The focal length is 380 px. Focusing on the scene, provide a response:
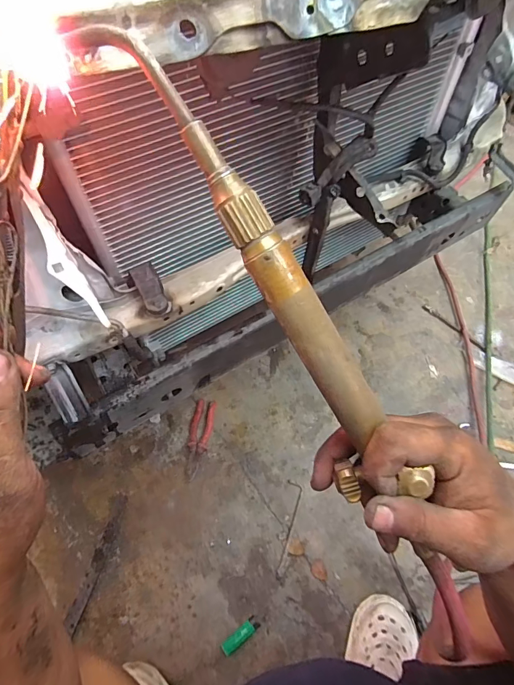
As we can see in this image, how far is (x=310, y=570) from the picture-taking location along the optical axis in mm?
812

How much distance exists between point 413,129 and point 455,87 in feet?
0.29

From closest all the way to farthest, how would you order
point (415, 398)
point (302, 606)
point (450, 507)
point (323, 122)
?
point (450, 507) → point (323, 122) → point (302, 606) → point (415, 398)

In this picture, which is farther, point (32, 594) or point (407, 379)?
point (407, 379)

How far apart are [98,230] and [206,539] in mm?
675

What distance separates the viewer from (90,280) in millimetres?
476

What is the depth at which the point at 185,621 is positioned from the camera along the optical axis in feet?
2.48

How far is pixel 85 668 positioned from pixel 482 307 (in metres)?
1.20

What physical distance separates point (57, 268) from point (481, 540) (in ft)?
1.33

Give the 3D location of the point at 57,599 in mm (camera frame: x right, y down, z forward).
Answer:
(-392, 505, 754)

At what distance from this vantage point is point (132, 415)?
1.975ft

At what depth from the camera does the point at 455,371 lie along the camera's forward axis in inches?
40.74

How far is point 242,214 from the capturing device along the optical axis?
8.32 inches

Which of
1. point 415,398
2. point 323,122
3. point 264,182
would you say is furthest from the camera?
point 415,398

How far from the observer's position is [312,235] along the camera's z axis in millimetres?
620

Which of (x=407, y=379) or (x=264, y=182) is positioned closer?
(x=264, y=182)

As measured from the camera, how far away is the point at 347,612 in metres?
0.78

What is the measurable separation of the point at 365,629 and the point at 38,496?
2.529 feet

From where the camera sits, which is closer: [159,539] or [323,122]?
[323,122]

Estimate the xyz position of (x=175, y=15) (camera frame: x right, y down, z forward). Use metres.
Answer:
(-0.048, -0.194, 0.227)

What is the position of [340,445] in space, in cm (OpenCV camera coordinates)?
(6.0, 7.4, 27.7)

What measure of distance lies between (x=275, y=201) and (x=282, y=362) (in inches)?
20.10

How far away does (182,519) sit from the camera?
0.85 metres
